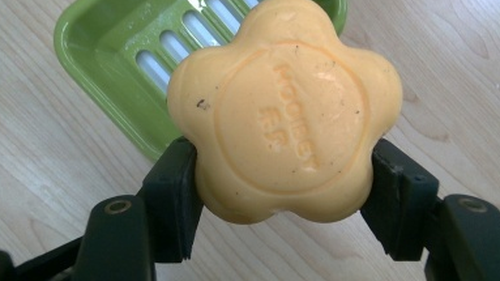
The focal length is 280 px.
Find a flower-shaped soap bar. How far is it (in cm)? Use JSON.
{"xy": [283, 98], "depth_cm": 6.4}
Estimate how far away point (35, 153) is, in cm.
16.2
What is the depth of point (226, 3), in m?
0.155
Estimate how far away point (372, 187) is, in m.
0.082
